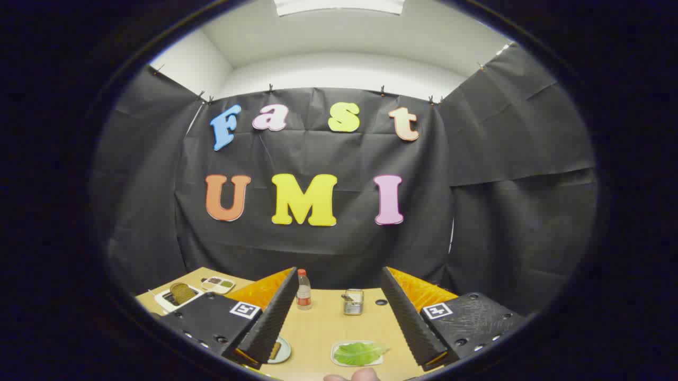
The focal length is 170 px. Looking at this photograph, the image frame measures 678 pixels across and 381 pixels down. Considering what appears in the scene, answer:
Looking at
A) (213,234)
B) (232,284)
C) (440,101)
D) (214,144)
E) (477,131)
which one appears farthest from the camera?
(440,101)

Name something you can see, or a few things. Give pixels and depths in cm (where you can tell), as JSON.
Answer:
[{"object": "red cap", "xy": [302, 272], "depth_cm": 57.4}, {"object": "round plate", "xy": [285, 353]}, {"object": "white compartment dish", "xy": [217, 284], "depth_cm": 53.8}, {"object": "open metal can", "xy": [353, 302], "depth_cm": 54.1}, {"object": "brown bread slice", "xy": [181, 291]}, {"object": "green leaf", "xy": [359, 353]}]

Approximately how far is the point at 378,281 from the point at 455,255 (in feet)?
1.614

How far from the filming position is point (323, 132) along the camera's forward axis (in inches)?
37.14

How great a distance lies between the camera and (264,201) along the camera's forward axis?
871mm

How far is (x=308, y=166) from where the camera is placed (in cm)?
91.3

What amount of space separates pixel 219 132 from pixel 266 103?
1.301 ft

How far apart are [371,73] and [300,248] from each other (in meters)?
1.489

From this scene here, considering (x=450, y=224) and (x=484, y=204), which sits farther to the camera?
(x=450, y=224)

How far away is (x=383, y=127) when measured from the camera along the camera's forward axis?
952 millimetres

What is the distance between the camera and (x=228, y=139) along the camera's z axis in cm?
86.7

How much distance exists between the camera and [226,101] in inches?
34.58

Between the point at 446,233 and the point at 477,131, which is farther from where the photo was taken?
the point at 446,233

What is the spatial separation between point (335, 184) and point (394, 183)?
0.326 meters

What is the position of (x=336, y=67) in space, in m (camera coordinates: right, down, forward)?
(-0.059, -1.161, 0.987)

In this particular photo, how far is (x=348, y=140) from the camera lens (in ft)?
3.112

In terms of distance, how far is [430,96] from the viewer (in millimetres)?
972

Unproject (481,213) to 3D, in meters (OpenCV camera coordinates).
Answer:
(0.711, 0.117, 0.659)
